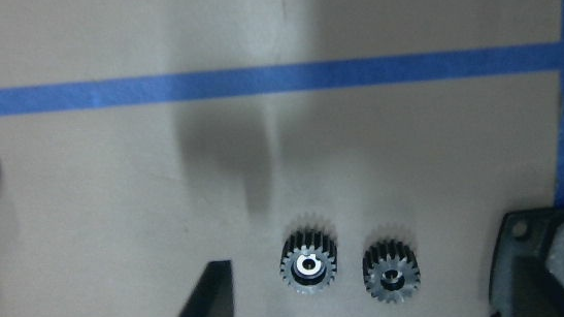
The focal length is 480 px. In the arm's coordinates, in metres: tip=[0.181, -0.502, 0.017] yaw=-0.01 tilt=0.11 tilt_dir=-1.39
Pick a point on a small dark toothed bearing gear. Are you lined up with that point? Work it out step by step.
Small dark toothed bearing gear: at (307, 266)
Where the gripper would land: (363, 230)
Offset right in the image ~ -0.022 m
Offset up in the image ~ -0.012 m
Image right, in the arm's axes = (cos(yaw), sin(yaw)) = (cos(-0.01), sin(-0.01)) = (1.000, -0.010)
Image up, in the arm's axes = (-sin(yaw), cos(yaw)) = (0.010, 1.000)
Move = offset right * image right + offset up * image up = -0.022 * (1.000, -0.010) + (-0.012) * (0.010, 1.000) = (-0.022, -0.012) m
Goal = tip + move = (0.181, -0.502) + (-0.022, -0.012) = (0.159, -0.514) m
Length of the move = sqrt((-0.022)**2 + (-0.012)**2) = 0.025 m
Lined up (within 0.02 m)? 0.025 >= 0.02, so no
